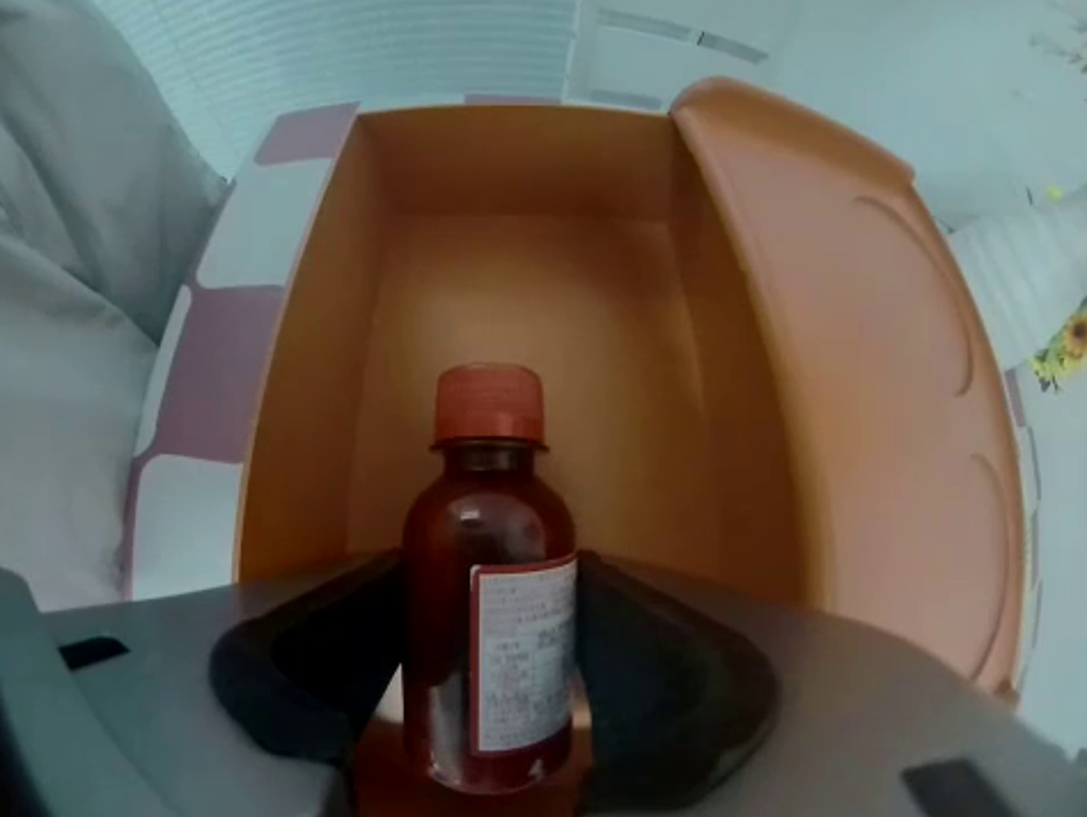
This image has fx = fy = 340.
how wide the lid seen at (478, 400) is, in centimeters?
My estimate is 1.9 centimeters.
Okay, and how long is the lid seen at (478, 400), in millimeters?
Approximately 28 millimeters.
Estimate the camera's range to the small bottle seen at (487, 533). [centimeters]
Looks like 7.8 centimeters.
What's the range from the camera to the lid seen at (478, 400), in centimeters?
That's 8.8 centimeters.
